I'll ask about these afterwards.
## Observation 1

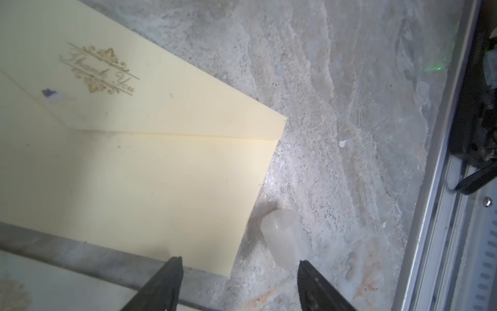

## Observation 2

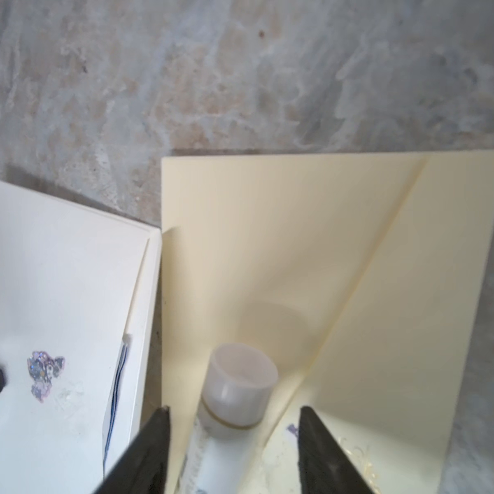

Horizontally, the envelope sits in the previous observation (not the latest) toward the left.
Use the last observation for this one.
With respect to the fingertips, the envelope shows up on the right side of the frame.
